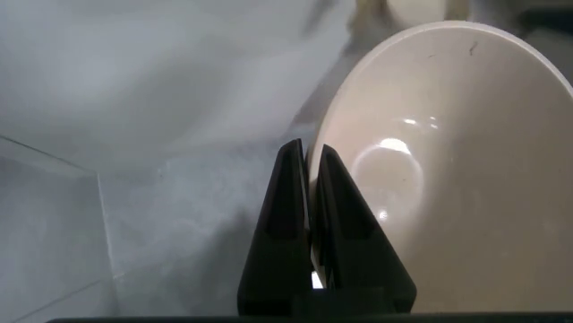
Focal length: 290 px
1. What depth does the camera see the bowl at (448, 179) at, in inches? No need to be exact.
I'd say 7 inches.
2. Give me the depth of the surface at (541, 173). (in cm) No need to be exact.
Estimated at 14 centimetres.
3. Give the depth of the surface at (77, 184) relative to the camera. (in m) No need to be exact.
Maybe 0.56 metres.
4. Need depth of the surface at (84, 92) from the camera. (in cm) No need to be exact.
Depth: 24 centimetres.
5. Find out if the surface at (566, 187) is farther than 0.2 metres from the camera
no
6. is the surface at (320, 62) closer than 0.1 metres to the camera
no
